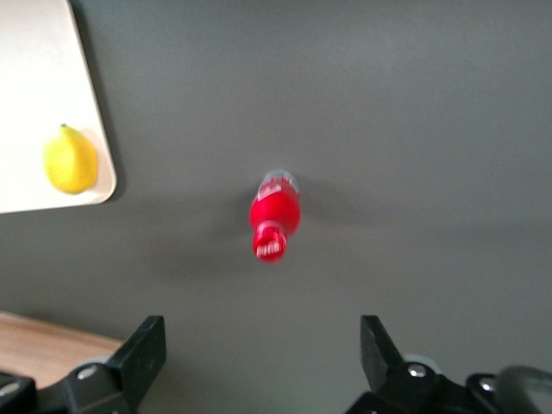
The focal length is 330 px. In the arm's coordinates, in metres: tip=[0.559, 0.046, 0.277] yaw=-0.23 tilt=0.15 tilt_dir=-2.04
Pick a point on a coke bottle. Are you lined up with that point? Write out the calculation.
Coke bottle: pixel (274, 216)
Going straight down, the gripper lands at: (273, 233)
Offset right in the image: about -0.001 m
Offset up in the image: about 0.007 m
Image right, in the arm's axes = (cos(yaw), sin(yaw)) = (cos(-0.23), sin(-0.23)) = (0.974, -0.228)
Image up, in the arm's axes = (-sin(yaw), cos(yaw)) = (0.228, 0.974)
Move = offset right * image right + offset up * image up = -0.001 * (0.974, -0.228) + 0.007 * (0.228, 0.974) = (0.001, 0.007) m
New position = tip + move = (0.559, 0.046) + (0.001, 0.007) = (0.560, 0.053) m
Distance to move = sqrt(0.001^2 + 0.007^2) = 0.007 m
Lined up (within 0.02 m)? 0.007 < 0.02, so yes
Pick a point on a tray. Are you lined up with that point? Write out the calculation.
Tray: pixel (34, 103)
Going straight down, the gripper lands at: (273, 233)
Offset right in the image: about -0.300 m
Offset up in the image: about 0.111 m
Image right, in the arm's axes = (cos(yaw), sin(yaw)) = (cos(-0.23), sin(-0.23)) = (0.974, -0.228)
Image up, in the arm's axes = (-sin(yaw), cos(yaw)) = (0.228, 0.974)
Move = offset right * image right + offset up * image up = -0.300 * (0.974, -0.228) + 0.111 * (0.228, 0.974) = (-0.267, 0.177) m
New position = tip + move = (0.559, 0.046) + (-0.267, 0.177) = (0.292, 0.223) m
Distance to move = sqrt((-0.267)^2 + 0.177^2) = 0.320 m
Lined up (within 0.02 m)? 0.320 >= 0.02, so no
